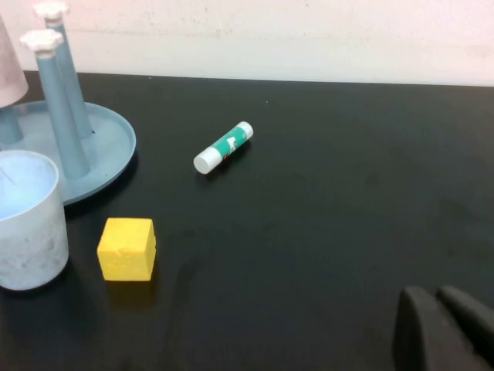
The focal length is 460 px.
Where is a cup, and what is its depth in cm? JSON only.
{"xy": [27, 220], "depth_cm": 28.5}
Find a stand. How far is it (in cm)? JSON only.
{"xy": [101, 148], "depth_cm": 43.8}
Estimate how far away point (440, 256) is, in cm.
35.6
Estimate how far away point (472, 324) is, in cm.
9.3
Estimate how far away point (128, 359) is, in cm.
28.4
